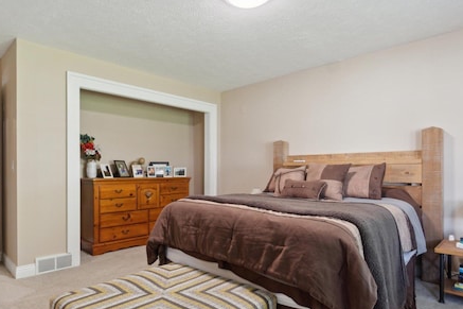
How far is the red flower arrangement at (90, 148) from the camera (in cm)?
403.9
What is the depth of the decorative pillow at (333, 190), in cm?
291.2
